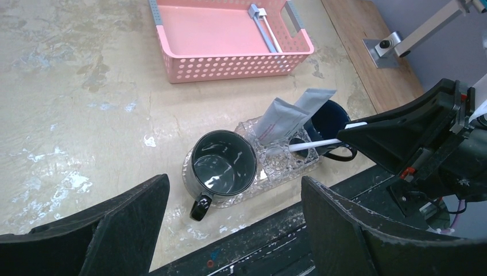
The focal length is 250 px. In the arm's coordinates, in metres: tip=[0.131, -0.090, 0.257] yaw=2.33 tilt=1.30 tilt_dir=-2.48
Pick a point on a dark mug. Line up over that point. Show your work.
Dark mug: at (222, 169)
Where the gripper would land: (190, 220)
Offset right in the picture ≈ 0.050 m
Offset up in the picture ≈ 0.086 m
Picture right, in the arm's axes = (cos(yaw), sin(yaw)) = (cos(2.33), sin(2.33)) = (-0.688, 0.725)
Picture up, in the arm's axes = (-sin(yaw), cos(yaw)) = (-0.725, -0.688)
Move = offset right × picture right + offset up × picture up = 0.050 × (-0.688, 0.725) + 0.086 × (-0.725, -0.688) = (-0.097, -0.023) m
New position = tip + move = (0.131, -0.090) + (-0.097, -0.023) = (0.034, -0.113) m
Distance to move = √((-0.097)² + (-0.023)²) = 0.100 m
Lined up before the move (within 0.02 m)? 0.100 ≥ 0.02, so no
